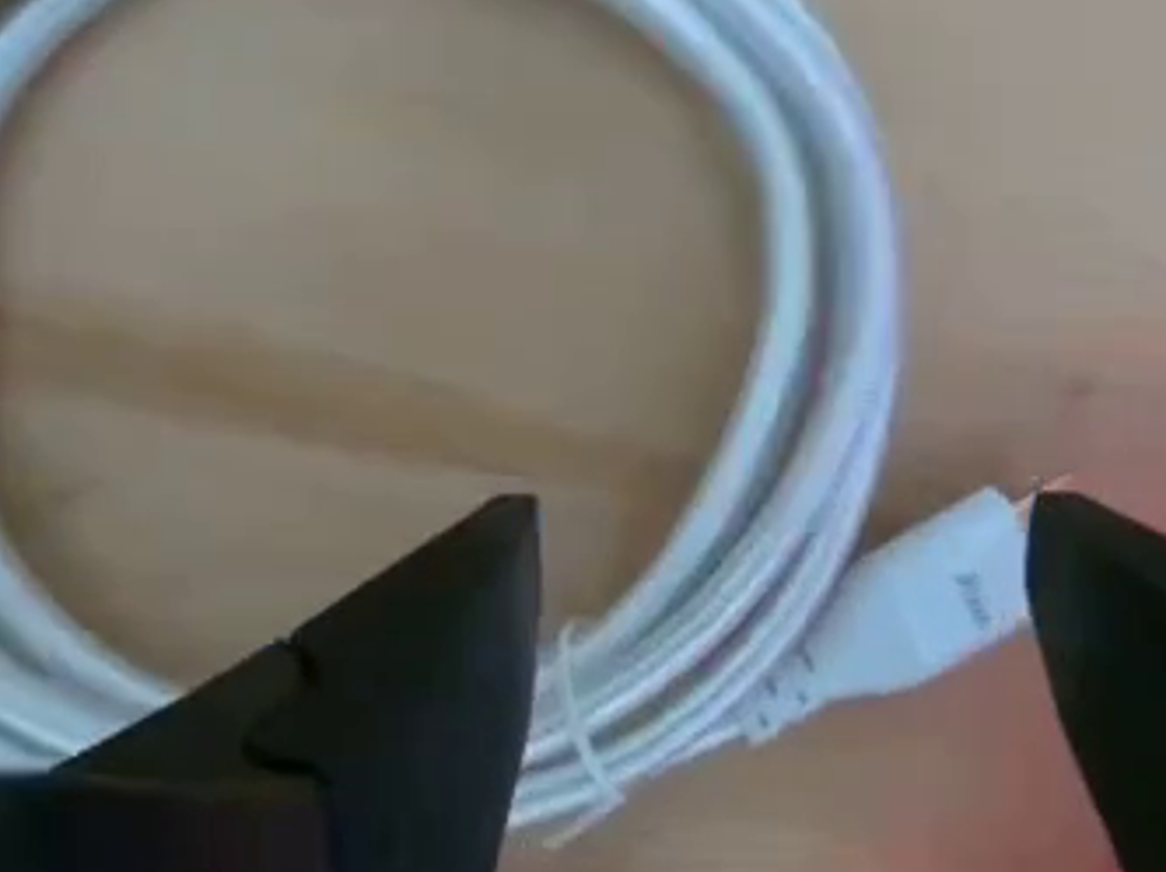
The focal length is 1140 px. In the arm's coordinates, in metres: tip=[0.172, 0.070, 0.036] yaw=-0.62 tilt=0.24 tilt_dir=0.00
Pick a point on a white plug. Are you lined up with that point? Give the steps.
White plug: pixel (926, 607)
Going straight down, the gripper lands at: (676, 394)
Offset right in the picture ≈ 0.033 m
Offset up in the picture ≈ -0.028 m
Picture right, in the arm's axes = (cos(yaw), sin(yaw)) = (cos(-0.62), sin(-0.62)) = (0.814, -0.581)
Picture up, in the arm's axes = (-sin(yaw), cos(yaw)) = (0.581, 0.814)
Move = offset right · picture right + offset up · picture up = 0.033 · (0.814, -0.581) + (-0.028) · (0.581, 0.814) = (0.011, -0.042) m
Target = tip + move = (0.172, 0.070) + (0.011, -0.042) = (0.183, 0.028) m
Distance to move = √(0.011² + (-0.042)²) = 0.043 m
Lined up (within 0.02 m)? 0.043 ≥ 0.02, so no
